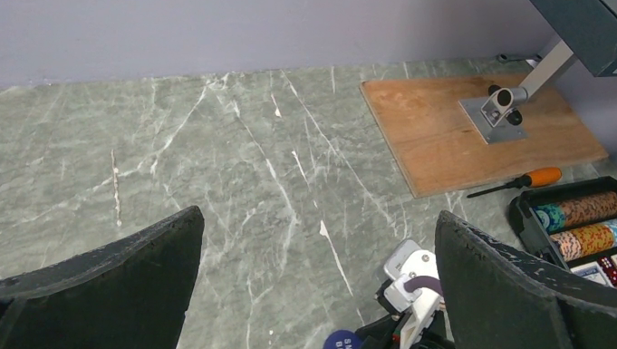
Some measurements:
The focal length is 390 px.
Depth of the spot at pixel (202, 283) from the viewer?
a. 425 millimeters b. 202 millimeters
-> a. 425 millimeters
Tell me the distance from the viewpoint to the spot at pixel (606, 107).
a. 151 millimeters b. 1600 millimeters c. 331 millimeters d. 728 millimeters
-> d. 728 millimeters
Guess how far the spot at pixel (480, 95) is from the lens.
a. 700 millimeters b. 1159 millimeters c. 423 millimeters
-> a. 700 millimeters
Does the spot at pixel (368, 261) or the spot at pixel (593, 105) sit farther from the camera?
a. the spot at pixel (593, 105) b. the spot at pixel (368, 261)
-> a. the spot at pixel (593, 105)
How far back from the lens is the spot at pixel (251, 5)?
a. 372 millimeters b. 525 millimeters
-> b. 525 millimeters
